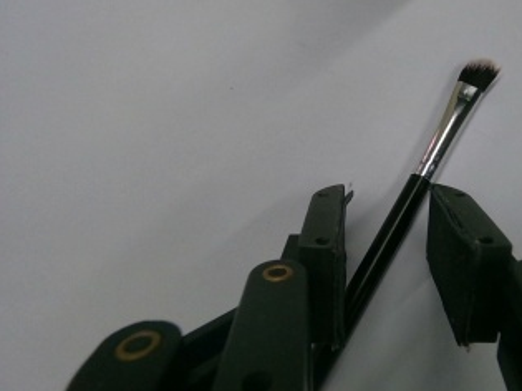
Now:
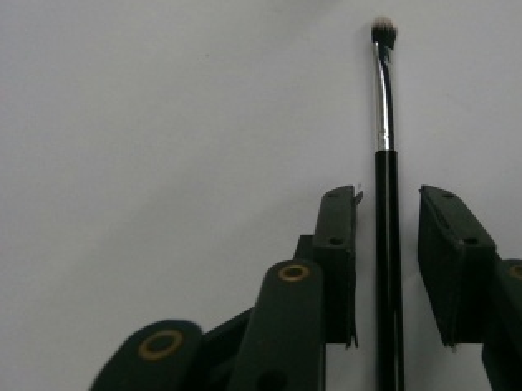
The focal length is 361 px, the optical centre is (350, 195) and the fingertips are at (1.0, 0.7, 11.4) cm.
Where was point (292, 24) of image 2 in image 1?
[317, 57]
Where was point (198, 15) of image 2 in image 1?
[220, 43]
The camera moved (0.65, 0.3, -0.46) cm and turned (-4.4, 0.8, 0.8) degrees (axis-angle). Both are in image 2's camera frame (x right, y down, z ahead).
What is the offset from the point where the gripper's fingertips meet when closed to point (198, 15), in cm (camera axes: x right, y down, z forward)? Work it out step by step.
Match in image 1: (220, 43)
Lens distortion: small, but there's too little parallax to triangulate reliably
Estimated depth ≈ 13.9 cm
Right of the camera = (x − centre x) × depth ÷ focal length = (198 − 350) × 13.9 ÷ 361 = -5.9 cm
Down from the camera = (y − centre y) × depth ÷ focal length = (15 − 195) × 13.9 ÷ 361 = -6.9 cm
Offset = (right, down, depth) − fingertips = (-5.9, -6.9, 13.9) − (1.0, 0.7, 11.4) = (-6.9, -7.6, 2.5) cm
Between the fingers? no
